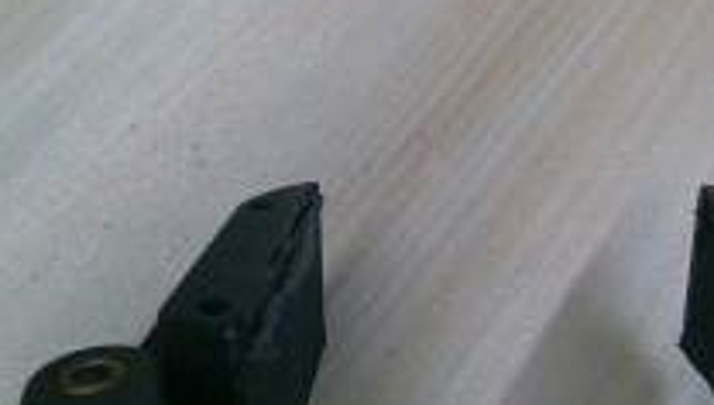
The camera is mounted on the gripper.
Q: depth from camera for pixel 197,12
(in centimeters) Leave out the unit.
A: 13.0
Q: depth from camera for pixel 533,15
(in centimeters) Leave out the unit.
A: 13.4
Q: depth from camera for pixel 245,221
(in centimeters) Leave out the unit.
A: 8.5
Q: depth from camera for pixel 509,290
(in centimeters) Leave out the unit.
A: 11.4
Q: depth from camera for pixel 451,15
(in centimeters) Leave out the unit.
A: 13.3
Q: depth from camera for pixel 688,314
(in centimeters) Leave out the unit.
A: 9.2
